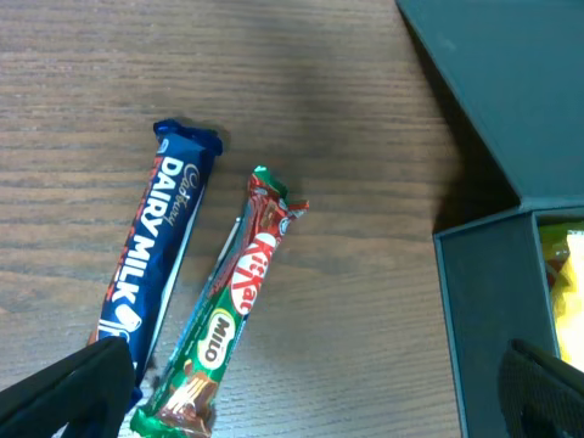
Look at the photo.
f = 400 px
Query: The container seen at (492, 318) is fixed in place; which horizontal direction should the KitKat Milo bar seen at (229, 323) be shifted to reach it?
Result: right
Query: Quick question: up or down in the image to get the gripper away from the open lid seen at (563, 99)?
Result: down
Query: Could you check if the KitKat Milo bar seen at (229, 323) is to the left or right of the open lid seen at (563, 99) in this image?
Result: left
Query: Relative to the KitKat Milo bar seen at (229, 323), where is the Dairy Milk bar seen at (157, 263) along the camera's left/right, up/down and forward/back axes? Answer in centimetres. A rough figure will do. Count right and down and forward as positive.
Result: [-4, -3, 0]
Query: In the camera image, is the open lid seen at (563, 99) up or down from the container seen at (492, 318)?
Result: up
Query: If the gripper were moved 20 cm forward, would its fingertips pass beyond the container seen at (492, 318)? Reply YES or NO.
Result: YES
